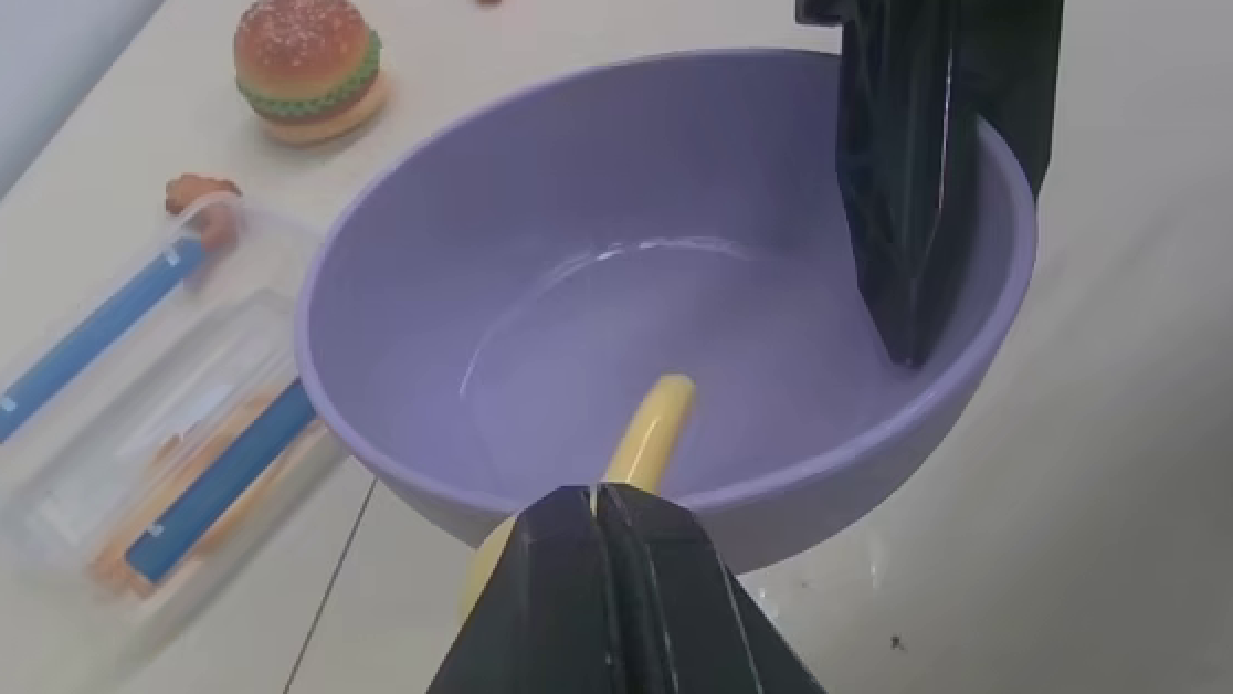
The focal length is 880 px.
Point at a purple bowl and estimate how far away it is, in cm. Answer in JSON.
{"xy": [622, 224], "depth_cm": 22.2}
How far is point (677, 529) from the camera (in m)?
0.078
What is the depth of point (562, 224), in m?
0.221
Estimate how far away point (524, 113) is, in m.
0.207
